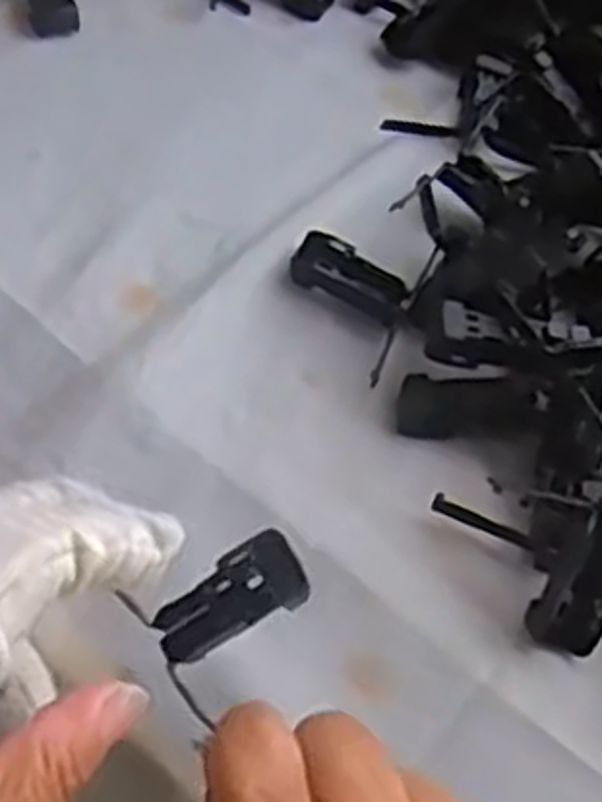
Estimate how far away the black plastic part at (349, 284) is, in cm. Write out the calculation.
Endpoints: (295, 250), (404, 301)
True size ≈ 4.7 cm
Size in pixels = √((404 − 295)² + (301 − 250)²) = 120 px
Focal length ≈ 1170 px
Distance = focal length × true size / size in pixels = 1170 × 4.7 / 120 = 45.8 cm
